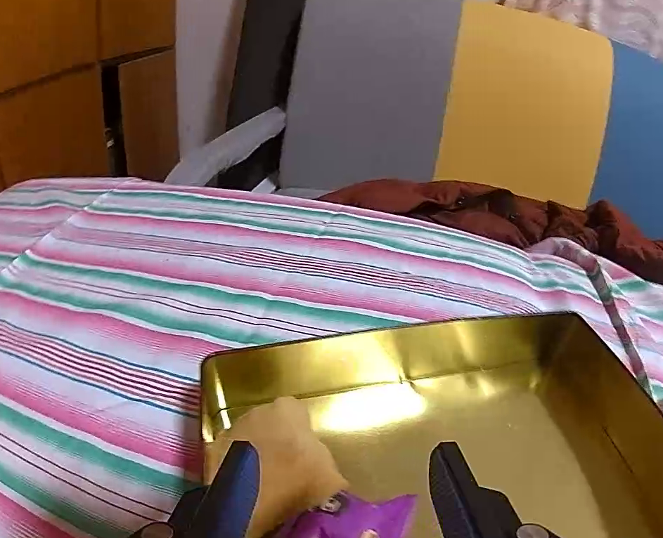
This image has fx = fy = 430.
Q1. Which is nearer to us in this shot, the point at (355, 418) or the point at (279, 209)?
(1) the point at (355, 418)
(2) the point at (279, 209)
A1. 1

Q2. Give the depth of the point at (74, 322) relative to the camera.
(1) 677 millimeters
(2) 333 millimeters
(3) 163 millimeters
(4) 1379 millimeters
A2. 2

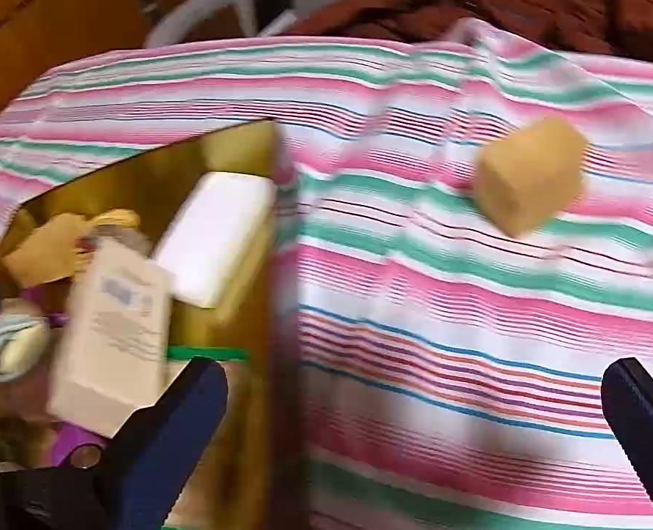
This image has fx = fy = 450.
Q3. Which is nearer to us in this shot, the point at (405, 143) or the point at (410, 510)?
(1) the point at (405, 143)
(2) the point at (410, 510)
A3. 2

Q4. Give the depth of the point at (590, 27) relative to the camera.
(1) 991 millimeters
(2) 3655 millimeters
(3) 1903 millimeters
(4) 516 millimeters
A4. 4

